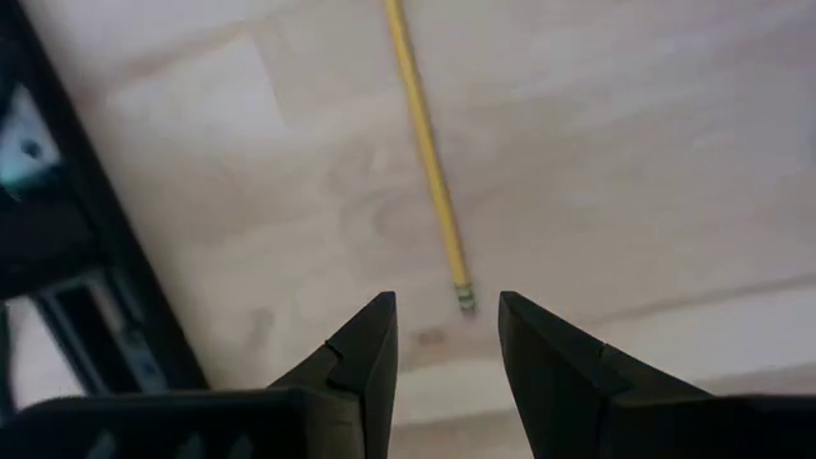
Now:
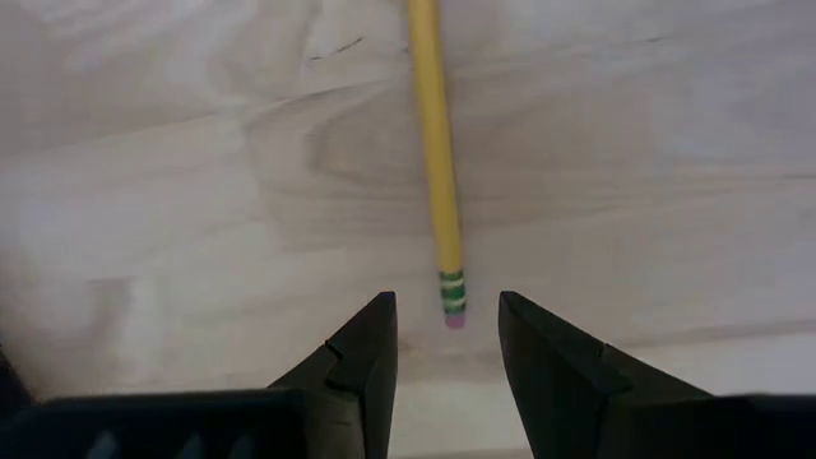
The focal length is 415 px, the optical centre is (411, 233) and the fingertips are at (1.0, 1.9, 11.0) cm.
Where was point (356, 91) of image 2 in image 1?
[397, 188]
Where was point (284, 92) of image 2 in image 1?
[359, 193]
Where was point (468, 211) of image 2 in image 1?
[468, 248]
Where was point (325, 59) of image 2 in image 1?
[380, 173]
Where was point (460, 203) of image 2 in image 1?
[462, 241]
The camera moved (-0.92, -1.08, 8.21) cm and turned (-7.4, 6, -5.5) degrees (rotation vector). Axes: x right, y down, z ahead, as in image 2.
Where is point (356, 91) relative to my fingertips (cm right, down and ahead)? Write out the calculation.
Match in image 1: (397, 188)
Lens distortion: small
Without the rotation = (397, 188) rotated by (7.4, -6, 5.5) degrees = (360, 129)
Shift in y = 129 - 91 = 38 px
Pixels from centre = 129 - 233 = -104 px
Depth = (focal length * move down - pixels from centre * move ahead) / shift = (415 * (-1.08) - (-104) * 8.21) / 38 = (-448.2 - (-853.84)) / 38 = 405.64 / 38 = 10.7 cm
Right of the camera = (x - centre x) * depth / focal length = (356 - 411) * 10.7 / 415 = -1.4 cm
Down from the camera = (y - centre y) * depth / focal length = (91 - 233) * 10.7 / 415 = -3.7 cm
Offset = (right, down, depth) - fingertips = (-1.4, -3.7, 10.7) - (1.0, 1.9, 11.0) = (-2.4, -5.6, -0.3) cm
Is that point where the fingertips would close? no
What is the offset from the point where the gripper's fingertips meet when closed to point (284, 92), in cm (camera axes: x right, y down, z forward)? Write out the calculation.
Match in image 1: (359, 193)
Lens distortion: small
Without the rotation = (359, 193) rotated by (7.4, -6, 5.5) degrees = (319, 129)
Shift in y = 129 - 92 = 37 px
Pixels from centre = 129 - 233 = -104 px
Depth = (focal length * move down - pixels from centre * move ahead) / shift = (415 * (-1.08) - (-104) * 8.21) / 37 = (-448.2 - (-853.84)) / 37 = 405.64 / 37 = 11.0 cm
Right of the camera = (x - centre x) * depth / focal length = (284 - 411) * 11.0 / 415 = -3.4 cm
Down from the camera = (y - centre y) * depth / focal length = (92 - 233) * 11.0 / 415 = -3.7 cm
Offset = (right, down, depth) - fingertips = (-3.4, -3.7, 11.0) - (1.0, 1.9, 11.0) = (-4.4, -5.6, 0.0) cm
Is that point where the fingertips would close? no
